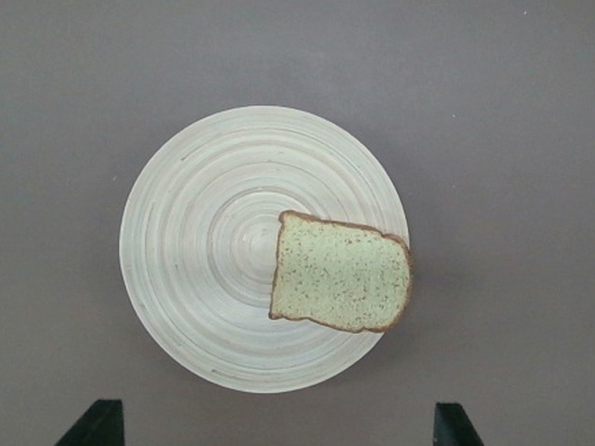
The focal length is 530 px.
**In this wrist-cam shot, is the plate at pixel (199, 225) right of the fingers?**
No.

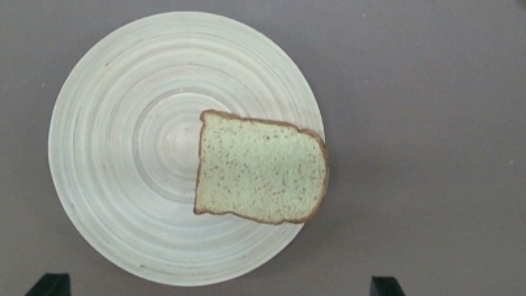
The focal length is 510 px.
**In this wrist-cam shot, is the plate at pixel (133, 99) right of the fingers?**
No.

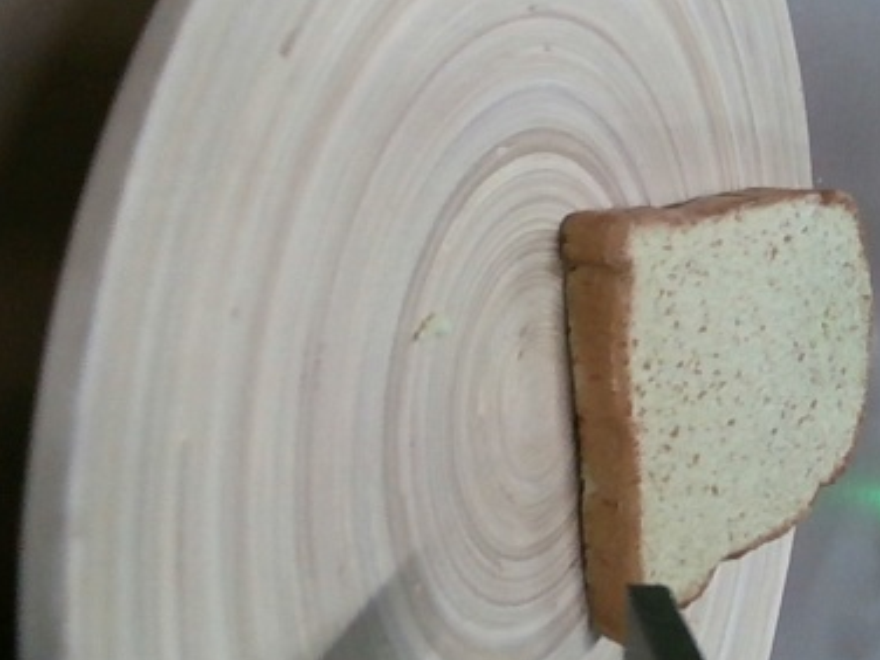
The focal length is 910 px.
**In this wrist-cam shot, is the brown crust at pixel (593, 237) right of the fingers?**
Yes.

